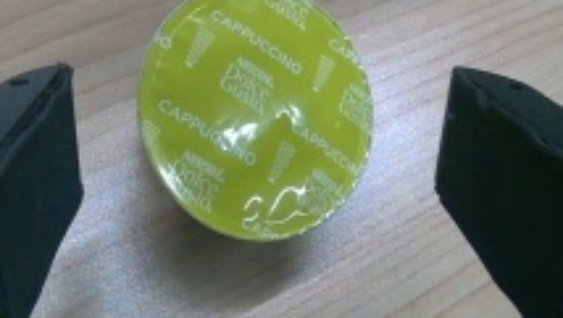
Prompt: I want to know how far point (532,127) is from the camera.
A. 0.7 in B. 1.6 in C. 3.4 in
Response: C.

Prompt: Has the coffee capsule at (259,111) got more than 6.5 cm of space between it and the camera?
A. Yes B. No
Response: A.

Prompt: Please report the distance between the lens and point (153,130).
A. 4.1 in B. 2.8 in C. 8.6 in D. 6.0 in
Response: A.

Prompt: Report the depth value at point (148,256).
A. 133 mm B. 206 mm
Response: A.

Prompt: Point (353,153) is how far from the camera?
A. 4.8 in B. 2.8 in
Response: A.

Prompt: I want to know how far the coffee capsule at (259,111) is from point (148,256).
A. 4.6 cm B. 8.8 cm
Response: A.

